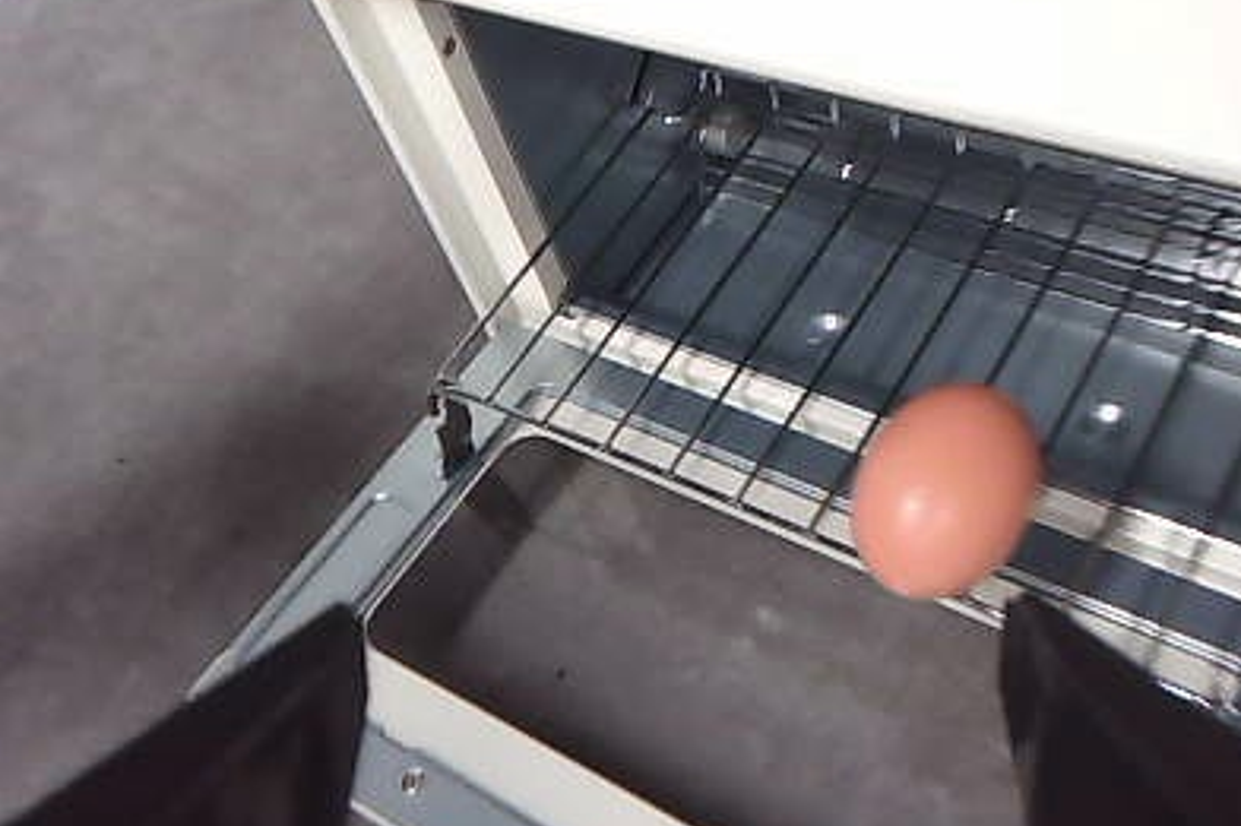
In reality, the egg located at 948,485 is 6 centimetres wide.
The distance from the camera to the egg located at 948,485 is 36 centimetres.
